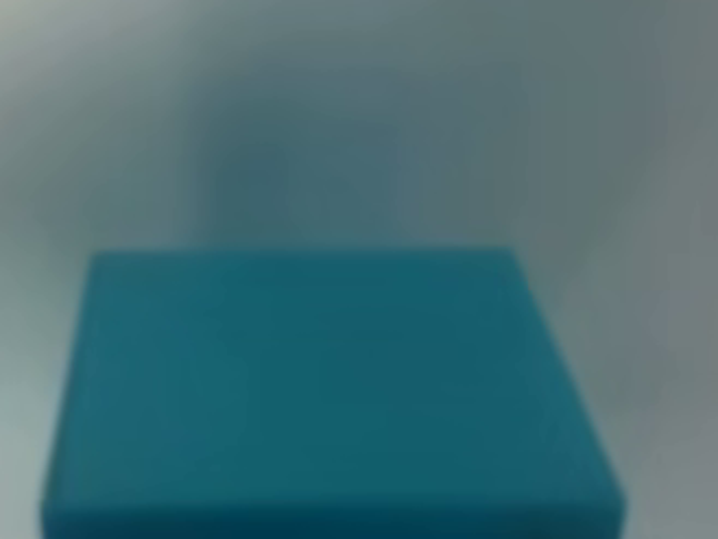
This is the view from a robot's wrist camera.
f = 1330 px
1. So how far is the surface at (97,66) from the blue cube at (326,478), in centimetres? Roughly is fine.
5
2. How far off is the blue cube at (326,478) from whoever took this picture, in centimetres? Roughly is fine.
10
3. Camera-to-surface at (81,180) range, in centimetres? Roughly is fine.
13
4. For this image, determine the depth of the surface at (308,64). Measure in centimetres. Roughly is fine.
13
